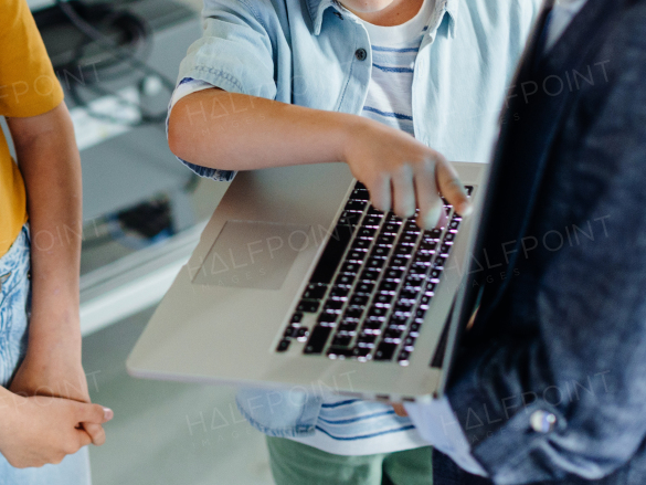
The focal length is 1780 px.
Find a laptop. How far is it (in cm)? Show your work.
Position in the image: (315, 290)
Endpoints: (151, 318), (467, 267)
Apparent size = √((467 - 151)² + (318 - 267)²) = 320 px
Real size ≈ 23.9 cm
Distance = focal length × real size / apparent size = 1780 × 23.9 / 320 = 132.9 cm
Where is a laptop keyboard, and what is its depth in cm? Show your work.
Position in the image: (370, 285)
Endpoints: (316, 354), (469, 188)
Apparent size = √((469 - 316)² + (354 - 188)²) = 226 px
Real size ≈ 16.8 cm
Distance = focal length × real size / apparent size = 1780 × 16.8 / 226 = 132.3 cm
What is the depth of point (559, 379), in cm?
114.8
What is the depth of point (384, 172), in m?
1.31
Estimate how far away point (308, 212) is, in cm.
142.3
